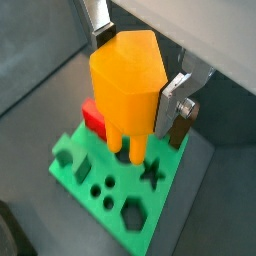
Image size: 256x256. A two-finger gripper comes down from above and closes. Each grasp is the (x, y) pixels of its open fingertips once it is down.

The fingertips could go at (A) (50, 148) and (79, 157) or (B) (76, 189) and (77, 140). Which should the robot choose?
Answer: B

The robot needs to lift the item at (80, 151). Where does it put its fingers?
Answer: [[52, 164], [94, 156]]

